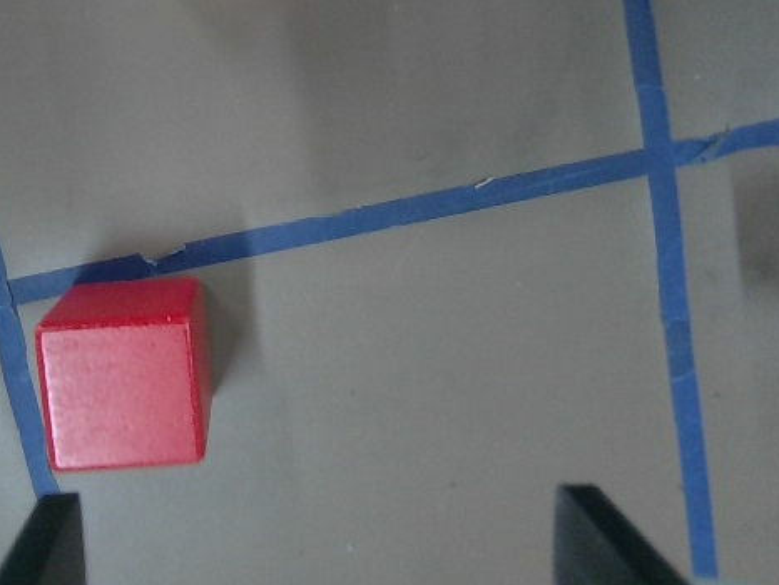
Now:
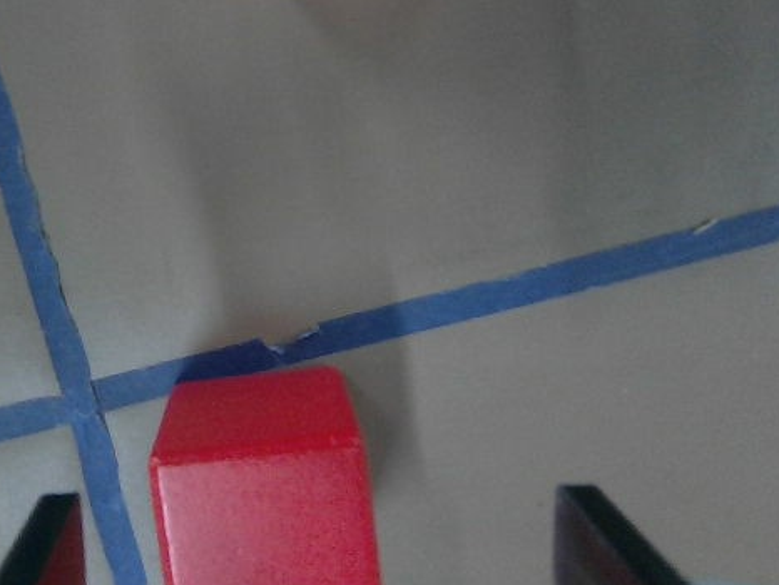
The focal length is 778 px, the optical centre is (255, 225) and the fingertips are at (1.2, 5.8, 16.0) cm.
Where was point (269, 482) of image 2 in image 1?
[122, 347]
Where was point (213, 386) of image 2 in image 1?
[99, 287]
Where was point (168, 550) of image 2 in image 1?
[47, 395]
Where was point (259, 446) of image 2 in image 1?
[116, 320]
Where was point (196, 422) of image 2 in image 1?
[78, 305]
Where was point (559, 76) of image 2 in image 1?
[374, 62]
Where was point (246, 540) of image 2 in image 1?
[104, 391]
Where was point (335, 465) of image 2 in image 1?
[170, 337]
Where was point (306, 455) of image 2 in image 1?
[149, 328]
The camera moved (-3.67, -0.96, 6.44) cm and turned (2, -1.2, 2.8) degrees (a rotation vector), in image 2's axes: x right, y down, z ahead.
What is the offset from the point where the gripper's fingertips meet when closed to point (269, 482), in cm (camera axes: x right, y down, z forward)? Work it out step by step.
In image 1: (122, 347)
Lens distortion: small
With the camera's turn undone = (122, 347) rotated by (-2, 1.2, -2.8) degrees = (145, 381)
Disparity in x = 145 - 269 = -124 px
Pixels from centre = 145 - 255 = -110 px
Depth = (focal length * move right - pixels from centre * move ahead) / disparity = (778 * (-3.67) - (-110) * 6.44) / (-124) = (-2855.26 - (-708.4)) / (-124) = -2146.86 / (-124) = 17.3 cm
Right of the camera = (x - centre x) * depth / focal length = (269 - 255) * 17.3 / 778 = 0.3 cm
Down from the camera = (y - centre y) * depth / focal length = (482 - 225) * 17.3 / 778 = 5.7 cm
From the fingertips = (right, down, depth) - fingertips = (0.3, 5.7, 17.3) - (1.2, 5.8, 16.0) = (-0.9, -0.1, 1.3) cm
Between the fingers? maybe
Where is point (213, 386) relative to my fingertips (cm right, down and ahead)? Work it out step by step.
In image 1: (99, 287)
Lens distortion: small
With the camera's turn undone = (99, 287) rotated by (-2, 1.2, -2.8) degrees = (119, 321)
Disparity in x = 119 - 213 = -94 px
Pixels from centre = 119 - 255 = -136 px
Depth = (focal length * move right - pixels from centre * move ahead) / disparity = (778 * (-3.67) - (-136) * 6.44) / (-94) = (-2855.26 - (-875.84)) / (-94) = -1979.42 / (-94) = 21.1 cm
Right of the camera = (x - centre x) * depth / focal length = (213 - 255) * 21.1 / 778 = -1.1 cm
Down from the camera = (y - centre y) * depth / focal length = (386 - 225) * 21.1 / 778 = 4.4 cm
From the fingertips = (right, down, depth) - fingertips = (-1.1, 4.4, 21.1) - (1.2, 5.8, 16.0) = (-2.3, -1.4, 5.1) cm
Between the fingers? no
